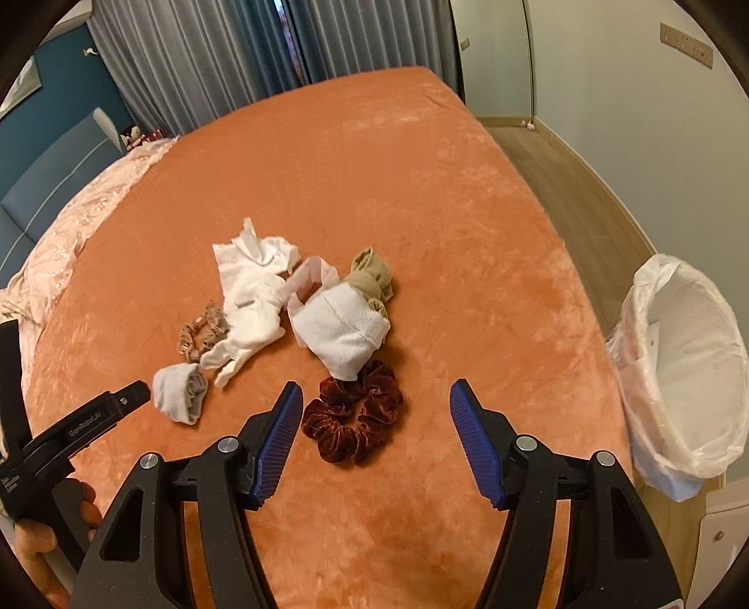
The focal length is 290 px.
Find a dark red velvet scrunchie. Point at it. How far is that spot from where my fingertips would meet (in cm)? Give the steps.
Where the fingertips would meet: pixel (378, 395), depth ≈ 12.9 cm
Dark red velvet scrunchie: pixel (353, 416), depth ≈ 22.3 cm
Forward = object depth - fingertip depth = 22.3 - 12.9 = 9.4 cm
Right of the fingertips ≈ -1.9 cm
Down from the fingertips ≈ 4.4 cm
Total distance = sqrt(forward^2 + right^2 + down^2) = sqrt(9.4^2 + (-1.9)^2 + 4.4^2) = 10.6 cm
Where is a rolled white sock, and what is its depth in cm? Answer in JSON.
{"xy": [179, 392], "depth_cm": 23.5}
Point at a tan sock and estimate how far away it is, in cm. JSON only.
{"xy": [373, 276], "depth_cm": 26.1}
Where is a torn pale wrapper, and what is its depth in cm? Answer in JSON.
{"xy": [310, 276], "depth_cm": 29.2}
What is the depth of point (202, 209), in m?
0.51
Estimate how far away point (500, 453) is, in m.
0.07
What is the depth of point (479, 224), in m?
0.32
